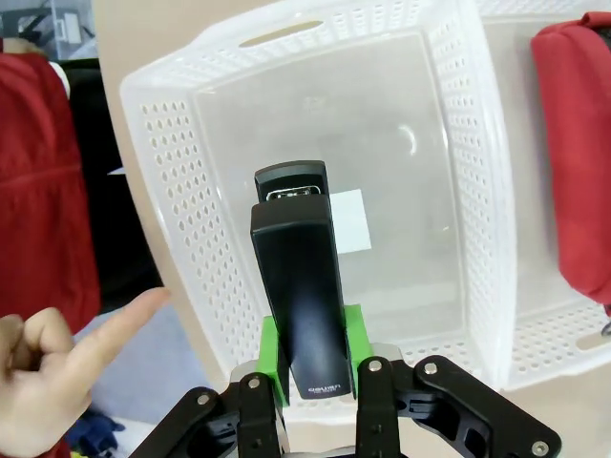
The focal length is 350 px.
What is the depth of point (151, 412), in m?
1.85
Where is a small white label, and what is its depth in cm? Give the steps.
Pixel: (350, 228)
Edges: (344, 191), (354, 251)
Size in pixels = sqrt((354 - 344)**2 + (251 - 191)**2) = 61 px
True size ~ 4.9 cm
Depth = focal length * true size / size in pixels = 350 * 4.9 / 61 = 28.1 cm
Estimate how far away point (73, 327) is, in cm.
31.9
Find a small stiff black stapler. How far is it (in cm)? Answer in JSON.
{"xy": [291, 221], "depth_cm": 10.7}
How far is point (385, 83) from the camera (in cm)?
22.8
